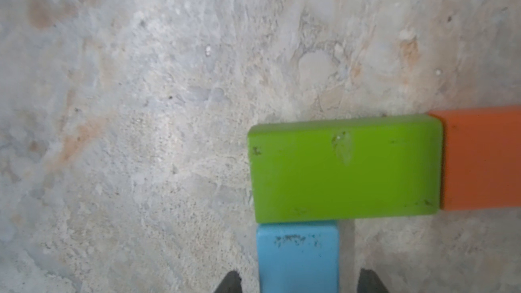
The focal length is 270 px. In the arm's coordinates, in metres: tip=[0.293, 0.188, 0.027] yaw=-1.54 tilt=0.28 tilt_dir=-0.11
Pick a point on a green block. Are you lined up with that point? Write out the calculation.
Green block: at (344, 169)
Spot straight below the gripper: (300, 282)
Offset right in the picture ≈ 0.013 m
Offset up in the picture ≈ 0.040 m
Picture right, in the arm's axes = (cos(yaw), sin(yaw)) = (cos(-1.54), sin(-1.54)) = (0.031, -1.000)
Picture up, in the arm's axes = (-sin(yaw), cos(yaw)) = (1.000, 0.031)
Move = offset right × picture right + offset up × picture up = 0.013 × (0.031, -1.000) + 0.040 × (1.000, 0.031) = (0.040, -0.012) m
Goal = tip + move = (0.293, 0.188) + (0.040, -0.012) = (0.333, 0.176) m
Length of the move = √(0.040² + (-0.012)²) = 0.042 m
Lined up (within 0.02 m)? 0.042 ≥ 0.02, so no
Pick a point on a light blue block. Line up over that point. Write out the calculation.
Light blue block: at (298, 248)
Spot straight below the gripper: (300, 282)
Offset right in the picture ≈ -0.001 m
Offset up in the picture ≈ 0.013 m
Picture right, in the arm's axes = (cos(yaw), sin(yaw)) = (cos(-1.54), sin(-1.54)) = (0.031, -1.000)
Picture up, in the arm's axes = (-sin(yaw), cos(yaw)) = (1.000, 0.031)
Move = offset right × picture right + offset up × picture up = -0.001 × (0.031, -1.000) + 0.013 × (1.000, 0.031) = (0.013, 0.001) m
Goal = tip + move = (0.293, 0.188) + (0.013, 0.001) = (0.306, 0.189) m
Length of the move = √(0.013² + 0.001²) = 0.013 m
Lined up already (within 0.02 m)? 0.013 < 0.02, so yes
